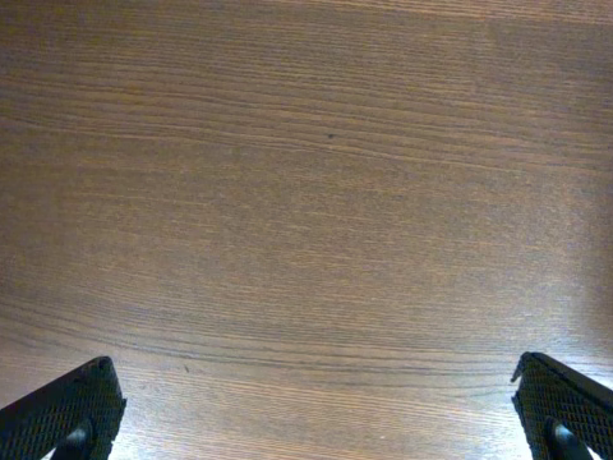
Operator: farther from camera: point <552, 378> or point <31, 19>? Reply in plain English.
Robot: I'd go with point <31, 19>.
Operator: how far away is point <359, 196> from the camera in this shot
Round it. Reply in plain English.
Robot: I'd estimate 30 centimetres.
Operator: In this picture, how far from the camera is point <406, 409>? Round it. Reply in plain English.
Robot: 31 centimetres from the camera.
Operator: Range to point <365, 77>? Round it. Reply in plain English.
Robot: Estimated at 30 centimetres.
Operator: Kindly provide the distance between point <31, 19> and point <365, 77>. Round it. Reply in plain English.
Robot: roughly 26 centimetres
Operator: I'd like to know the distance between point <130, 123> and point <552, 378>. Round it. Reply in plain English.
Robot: approx 32 centimetres
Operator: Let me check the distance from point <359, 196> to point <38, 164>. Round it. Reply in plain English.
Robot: Around 25 centimetres.
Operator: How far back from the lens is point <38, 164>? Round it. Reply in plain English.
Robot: The depth is 32 centimetres.
